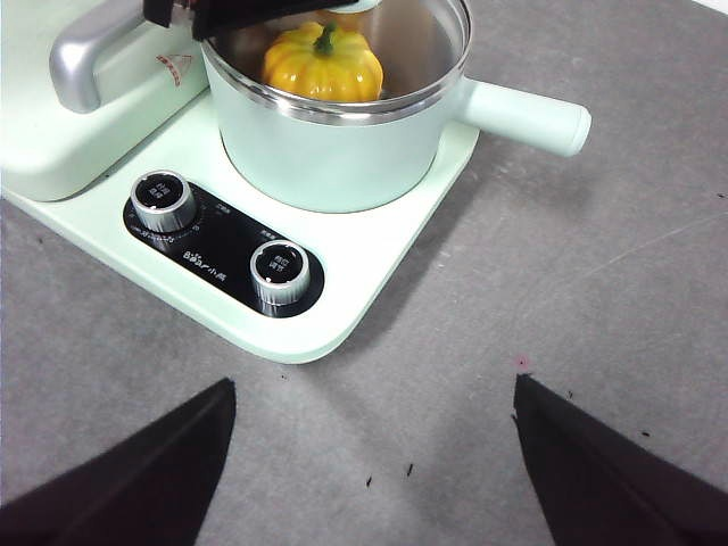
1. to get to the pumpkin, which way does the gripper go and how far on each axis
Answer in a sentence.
Head 1.2 inches left, 3.0 inches up and 9.9 inches forward.
